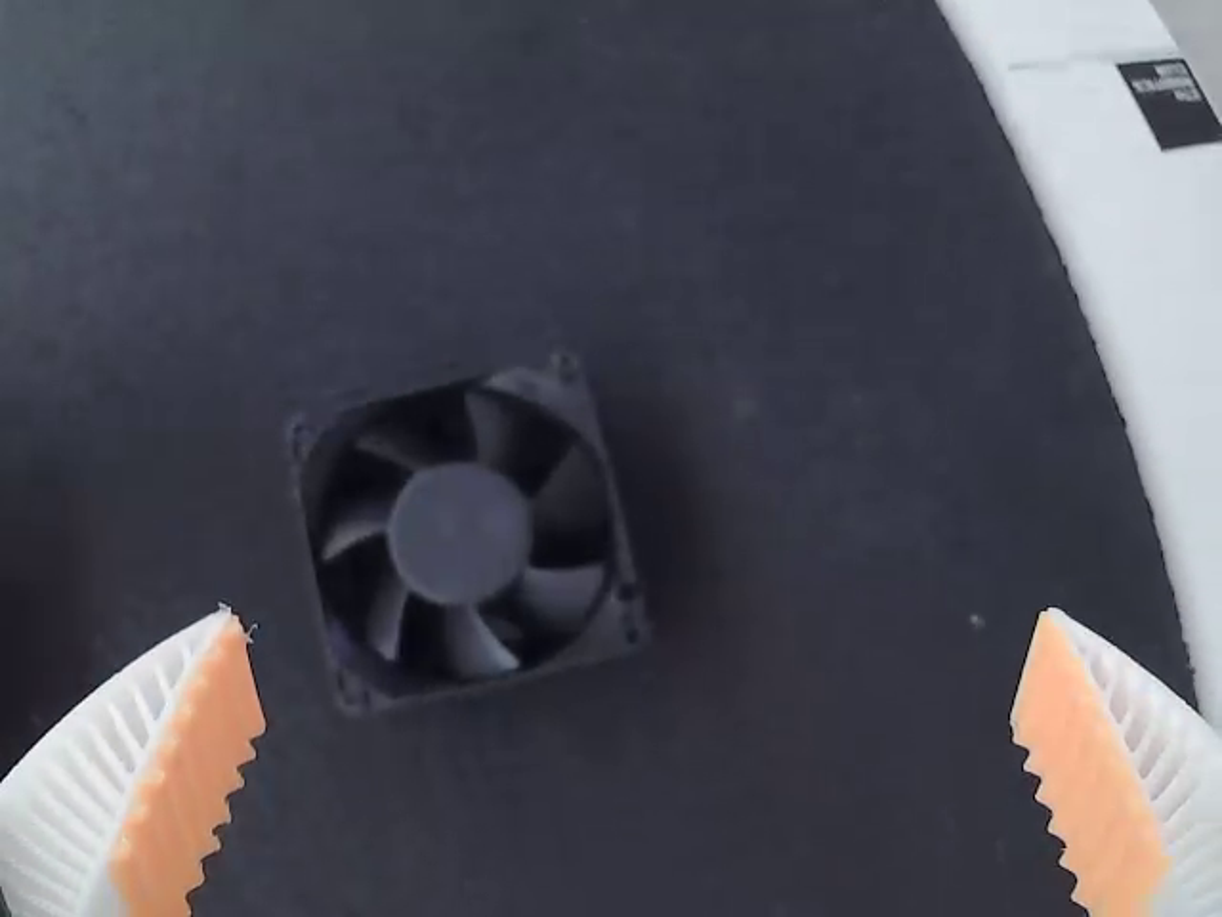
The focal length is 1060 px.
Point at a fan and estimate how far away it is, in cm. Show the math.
Pixel: (464, 526)
Edges: (318, 571), (612, 498)
Size in the image = sqrt((612 - 318)^2 + (571 - 498)^2) = 303 px
True size ≈ 9.2 cm
Distance from the camera = focal length * true size / size in the image = 1060 * 9.2 / 303 = 32.2 cm
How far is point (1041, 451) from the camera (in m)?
0.343
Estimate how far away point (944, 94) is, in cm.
37.7
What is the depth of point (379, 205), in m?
0.365
